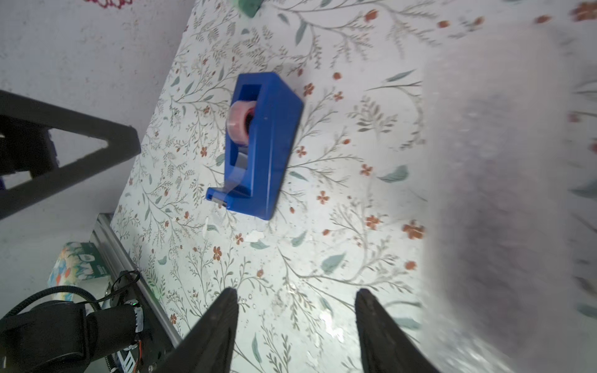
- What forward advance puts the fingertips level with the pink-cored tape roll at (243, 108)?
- 0.162 m
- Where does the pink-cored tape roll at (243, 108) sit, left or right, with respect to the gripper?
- left
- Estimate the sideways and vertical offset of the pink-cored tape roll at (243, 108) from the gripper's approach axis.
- 0.056 m to the left, then 0.056 m up
